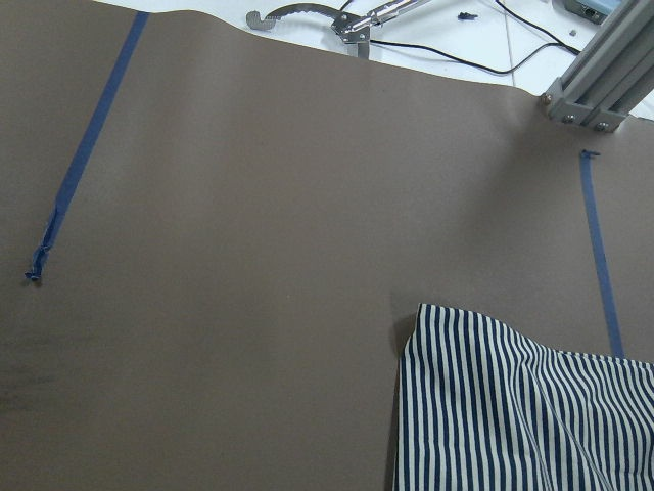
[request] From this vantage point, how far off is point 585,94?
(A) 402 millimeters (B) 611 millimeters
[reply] (A) 402 millimeters
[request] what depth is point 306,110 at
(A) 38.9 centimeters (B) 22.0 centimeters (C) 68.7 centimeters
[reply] (A) 38.9 centimeters
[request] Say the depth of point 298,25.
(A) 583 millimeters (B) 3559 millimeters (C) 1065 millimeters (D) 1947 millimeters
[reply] (A) 583 millimeters
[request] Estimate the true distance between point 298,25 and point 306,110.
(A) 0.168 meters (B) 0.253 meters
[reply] (B) 0.253 meters
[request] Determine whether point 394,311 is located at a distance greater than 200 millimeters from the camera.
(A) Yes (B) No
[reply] (A) Yes
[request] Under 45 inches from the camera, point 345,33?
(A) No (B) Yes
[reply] (B) Yes
